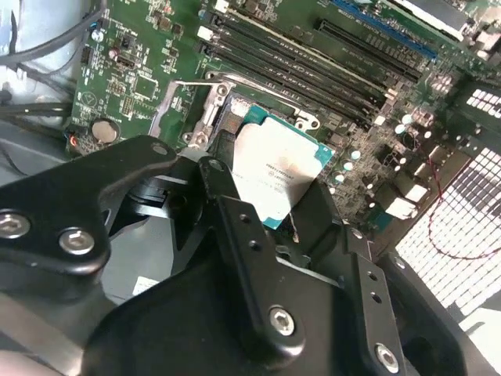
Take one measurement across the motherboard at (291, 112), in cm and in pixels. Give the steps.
True span ≈ 31.8 cm
Edge pixels: (72, 112), (446, 112)
Apparent span = 446 - 72 = 374 px
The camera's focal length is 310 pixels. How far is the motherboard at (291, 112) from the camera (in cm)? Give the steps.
Distance from the camera = focal length · true span / apparent span = 310 · 31.8 / 374 = 26.4 cm
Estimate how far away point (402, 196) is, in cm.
27.6
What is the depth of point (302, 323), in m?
0.064
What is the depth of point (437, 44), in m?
0.189
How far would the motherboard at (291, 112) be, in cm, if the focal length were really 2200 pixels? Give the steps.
Distance from the camera = focal length · true span / apparent span = 2200 · 31.8 / 374 = 187.1 cm
